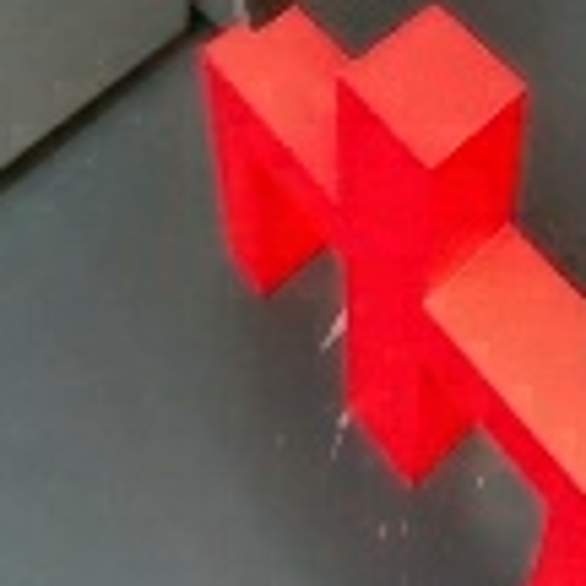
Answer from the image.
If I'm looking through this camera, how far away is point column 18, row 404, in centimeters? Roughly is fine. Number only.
28
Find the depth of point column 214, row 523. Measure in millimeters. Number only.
253
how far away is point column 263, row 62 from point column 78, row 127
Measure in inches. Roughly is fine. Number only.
5
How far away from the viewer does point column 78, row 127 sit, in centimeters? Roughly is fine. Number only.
34
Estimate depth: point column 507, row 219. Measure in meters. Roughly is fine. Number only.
0.21
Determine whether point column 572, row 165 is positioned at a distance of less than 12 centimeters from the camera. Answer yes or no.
no
